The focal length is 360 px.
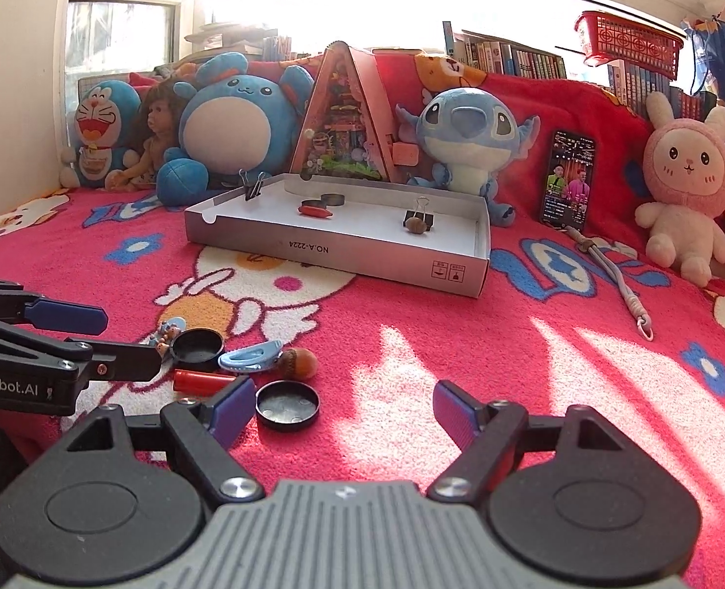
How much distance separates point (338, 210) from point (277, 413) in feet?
1.117

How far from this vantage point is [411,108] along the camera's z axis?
549mm

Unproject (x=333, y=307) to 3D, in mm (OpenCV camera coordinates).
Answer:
(-22, 9, 269)

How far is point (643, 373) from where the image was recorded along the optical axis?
20.6 centimetres

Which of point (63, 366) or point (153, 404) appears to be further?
point (153, 404)

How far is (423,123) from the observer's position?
47.6cm

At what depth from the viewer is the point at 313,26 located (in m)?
0.711

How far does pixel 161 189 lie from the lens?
450 mm

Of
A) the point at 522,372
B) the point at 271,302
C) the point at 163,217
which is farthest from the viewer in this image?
the point at 163,217

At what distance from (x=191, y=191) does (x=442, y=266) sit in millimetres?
372

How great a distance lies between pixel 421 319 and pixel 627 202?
47.1 cm

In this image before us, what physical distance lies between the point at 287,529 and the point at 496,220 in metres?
0.482

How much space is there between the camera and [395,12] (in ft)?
2.109

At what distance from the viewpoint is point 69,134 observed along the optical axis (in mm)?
567

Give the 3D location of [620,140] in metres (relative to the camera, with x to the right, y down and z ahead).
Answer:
(0.425, -0.250, 0.450)

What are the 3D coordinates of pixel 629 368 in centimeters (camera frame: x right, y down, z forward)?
(19.5, 5.3, 21.1)

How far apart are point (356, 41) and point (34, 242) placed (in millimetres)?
761

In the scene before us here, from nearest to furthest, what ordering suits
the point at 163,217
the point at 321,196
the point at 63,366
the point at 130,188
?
1. the point at 63,366
2. the point at 163,217
3. the point at 321,196
4. the point at 130,188

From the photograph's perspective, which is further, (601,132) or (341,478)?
(601,132)

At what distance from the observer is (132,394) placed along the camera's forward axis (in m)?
0.170

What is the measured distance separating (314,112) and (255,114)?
90 millimetres

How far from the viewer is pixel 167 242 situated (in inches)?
14.18

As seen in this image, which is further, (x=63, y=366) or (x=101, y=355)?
(x=101, y=355)
